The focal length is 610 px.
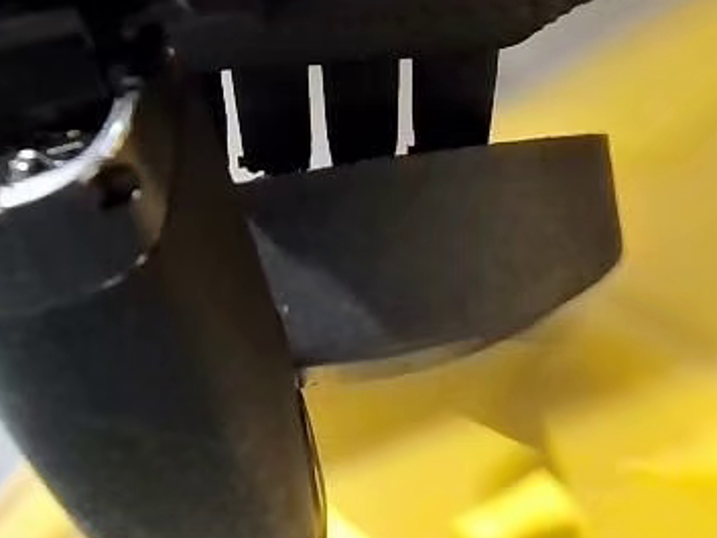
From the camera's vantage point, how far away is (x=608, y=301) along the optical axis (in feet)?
0.65

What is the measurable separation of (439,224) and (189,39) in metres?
0.04

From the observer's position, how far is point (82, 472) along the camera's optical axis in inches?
2.59

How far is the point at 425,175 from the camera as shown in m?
0.08

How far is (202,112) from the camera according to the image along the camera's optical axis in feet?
0.20

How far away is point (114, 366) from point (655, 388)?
5.50 inches

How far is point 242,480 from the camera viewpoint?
7.1 cm

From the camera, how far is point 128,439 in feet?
0.21

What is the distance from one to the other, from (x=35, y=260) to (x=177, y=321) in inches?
0.58

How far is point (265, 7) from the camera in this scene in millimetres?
55

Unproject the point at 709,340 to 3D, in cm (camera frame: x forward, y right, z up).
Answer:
(16.5, 8.6, -1.7)

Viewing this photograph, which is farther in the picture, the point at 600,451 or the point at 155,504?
the point at 600,451

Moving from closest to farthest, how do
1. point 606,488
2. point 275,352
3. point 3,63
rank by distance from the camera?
point 3,63, point 275,352, point 606,488

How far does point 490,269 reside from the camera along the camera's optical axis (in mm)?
84

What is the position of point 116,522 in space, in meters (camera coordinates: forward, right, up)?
(0.070, -0.028, -0.029)

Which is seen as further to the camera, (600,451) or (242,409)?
(600,451)

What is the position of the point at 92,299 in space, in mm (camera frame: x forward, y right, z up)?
(56, -25, -3)

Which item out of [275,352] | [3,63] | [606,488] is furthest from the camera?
[606,488]

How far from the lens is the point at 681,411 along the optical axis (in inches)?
5.94

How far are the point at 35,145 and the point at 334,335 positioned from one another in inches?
1.64

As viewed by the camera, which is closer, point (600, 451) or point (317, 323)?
point (317, 323)

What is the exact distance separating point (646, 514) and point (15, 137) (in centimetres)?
13.5

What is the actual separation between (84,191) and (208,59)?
20 millimetres
